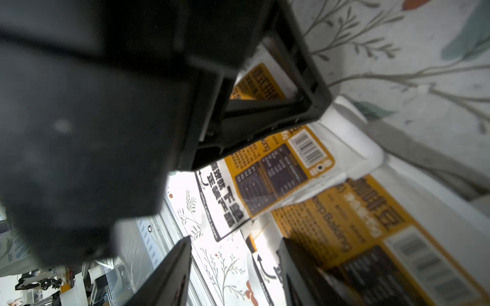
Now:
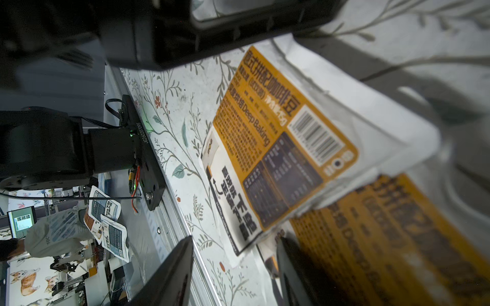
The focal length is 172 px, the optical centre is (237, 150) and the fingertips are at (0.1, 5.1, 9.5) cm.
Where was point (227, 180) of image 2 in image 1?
[215, 173]
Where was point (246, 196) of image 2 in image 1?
[236, 189]
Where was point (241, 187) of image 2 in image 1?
[232, 181]
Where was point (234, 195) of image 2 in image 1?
[221, 187]
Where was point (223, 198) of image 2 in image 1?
[208, 189]
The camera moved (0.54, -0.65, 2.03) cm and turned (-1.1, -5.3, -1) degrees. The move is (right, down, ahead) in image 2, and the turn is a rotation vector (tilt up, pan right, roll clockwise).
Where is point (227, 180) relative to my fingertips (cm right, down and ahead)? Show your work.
In image 1: (215, 173)
Lens distortion: small, but non-square pixels can throw off triangulation
Depth ≈ 12.5 cm
Right of the camera ≈ -0.7 cm
Down from the camera ≈ 2.0 cm
From the fingertips = (right, down, depth) - fingertips = (-0.7, 2.0, 12.5) - (0.1, 5.1, 9.5) = (-0.8, -3.1, 3.0) cm
Between the fingers? no
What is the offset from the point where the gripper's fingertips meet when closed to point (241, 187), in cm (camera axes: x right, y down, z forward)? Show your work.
In image 1: (232, 181)
Lens distortion: small
Corrected for the turn = (232, 181) rotated by (1.1, 5.3, 1) degrees = (247, 178)
Parallax in y = 178 - 187 = -9 px, too small to triangulate
Depth ≈ 11.3 cm
Right of the camera = (x - centre x) × depth / focal length = (241 - 237) × 11.3 / 172 = 0.3 cm
Down from the camera = (y - centre y) × depth / focal length = (187 - 150) × 11.3 / 172 = 2.4 cm
From the fingertips = (right, down, depth) - fingertips = (0.3, 2.4, 11.3) - (0.1, 5.1, 9.5) = (0.2, -2.7, 1.8) cm
Between the fingers? no
